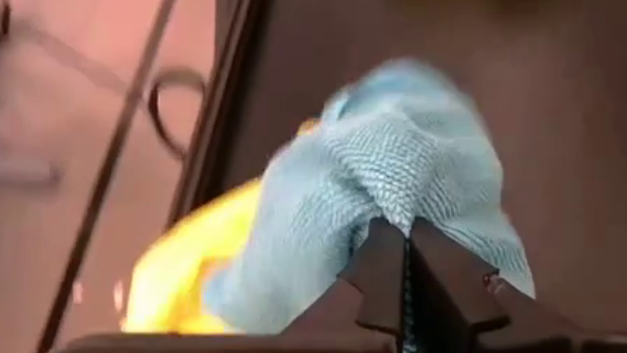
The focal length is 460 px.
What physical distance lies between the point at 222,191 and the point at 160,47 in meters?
1.607

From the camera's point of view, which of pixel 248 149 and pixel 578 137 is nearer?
pixel 578 137

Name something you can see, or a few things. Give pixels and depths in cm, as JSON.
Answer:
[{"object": "teal towel", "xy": [380, 184], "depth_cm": 10.3}]

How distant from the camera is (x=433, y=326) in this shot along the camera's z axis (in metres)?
0.078

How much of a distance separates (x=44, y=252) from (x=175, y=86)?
0.708m

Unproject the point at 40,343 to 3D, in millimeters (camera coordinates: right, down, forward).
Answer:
(-830, 511, 1488)

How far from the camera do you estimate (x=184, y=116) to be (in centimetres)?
156.1

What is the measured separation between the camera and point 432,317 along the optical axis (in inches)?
3.11

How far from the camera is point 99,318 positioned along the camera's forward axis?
1428mm

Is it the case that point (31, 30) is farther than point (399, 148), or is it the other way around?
point (31, 30)

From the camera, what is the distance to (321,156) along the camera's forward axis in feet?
0.383

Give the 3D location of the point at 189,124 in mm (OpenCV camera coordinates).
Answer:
(-405, -172, 1548)

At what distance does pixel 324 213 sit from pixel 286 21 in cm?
34.3

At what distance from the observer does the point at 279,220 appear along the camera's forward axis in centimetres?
12.0

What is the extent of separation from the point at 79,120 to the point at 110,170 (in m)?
0.327

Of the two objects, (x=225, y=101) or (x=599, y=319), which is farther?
(x=225, y=101)

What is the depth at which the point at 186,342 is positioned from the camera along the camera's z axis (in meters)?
0.037

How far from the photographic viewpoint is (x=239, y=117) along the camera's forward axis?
396 mm
